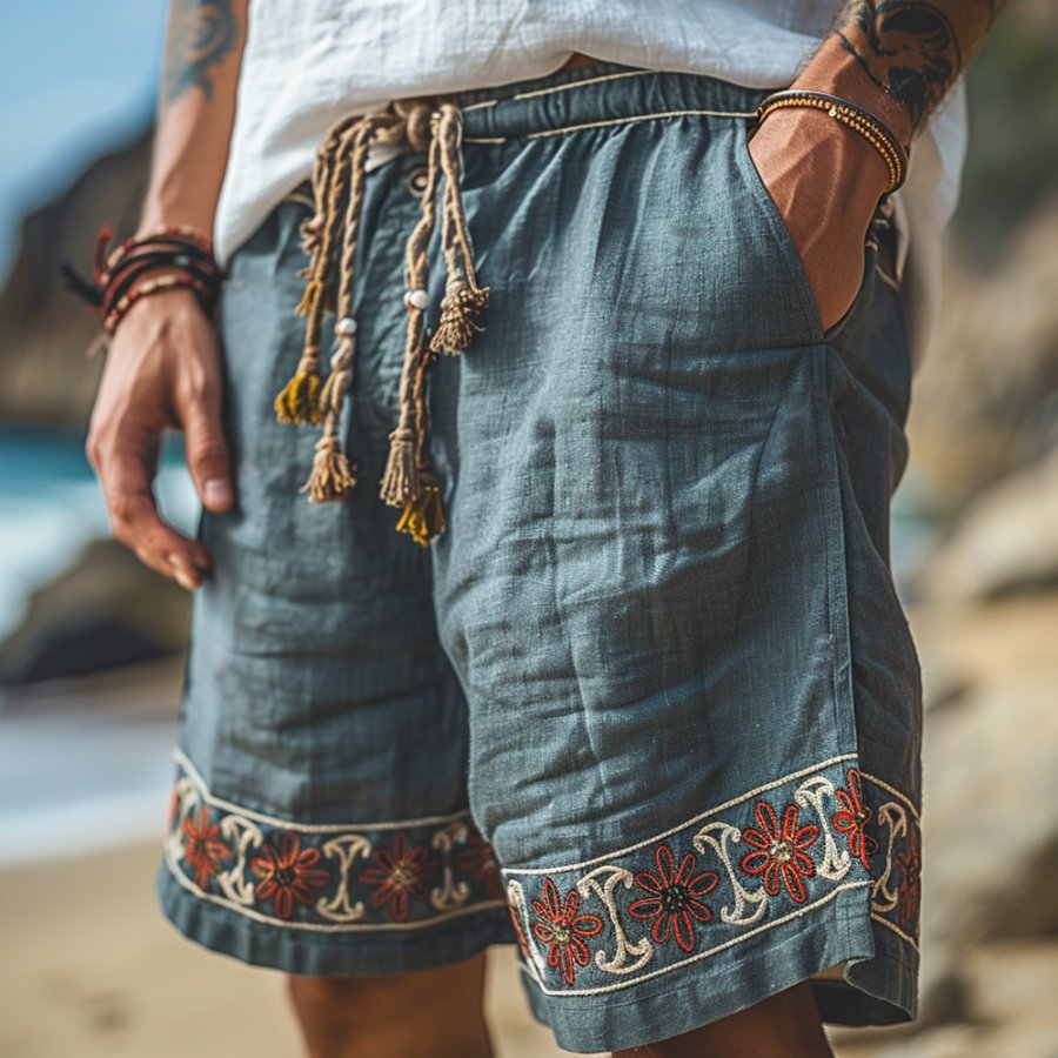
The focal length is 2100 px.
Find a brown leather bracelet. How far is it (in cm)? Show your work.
Location: (848, 120)
Endpoints: (774, 92), (906, 159)
Span in the image = √((906 - 774)² + (159 - 92)²) = 148 px
Actual span ≈ 6.6 cm
Depth = focal length · actual span / span in the image = 2100 · 6.6 / 148 = 93.6 cm
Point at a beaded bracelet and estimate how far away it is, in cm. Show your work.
Location: (149, 263)
Endpoints: (73, 290), (213, 255)
Span in the image = √((213 - 73)² + (290 - 255)²) = 144 px
Actual span ≈ 7.9 cm
Depth = focal length · actual span / span in the image = 2100 · 7.9 / 144 = 115.2 cm
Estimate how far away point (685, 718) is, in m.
0.943
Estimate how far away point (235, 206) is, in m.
1.111
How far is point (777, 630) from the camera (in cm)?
94.8
